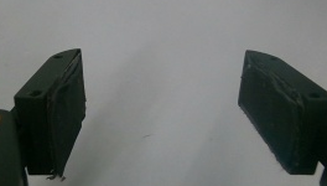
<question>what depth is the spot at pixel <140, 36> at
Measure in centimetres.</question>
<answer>17.0 cm</answer>
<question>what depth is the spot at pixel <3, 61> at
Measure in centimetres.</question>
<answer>14.0 cm</answer>
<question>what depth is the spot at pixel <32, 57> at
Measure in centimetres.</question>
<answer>14.5 cm</answer>
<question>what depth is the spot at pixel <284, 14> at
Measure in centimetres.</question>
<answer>21.3 cm</answer>
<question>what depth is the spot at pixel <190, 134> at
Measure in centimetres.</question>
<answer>15.7 cm</answer>
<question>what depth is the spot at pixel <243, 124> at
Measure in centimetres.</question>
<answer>17.0 cm</answer>
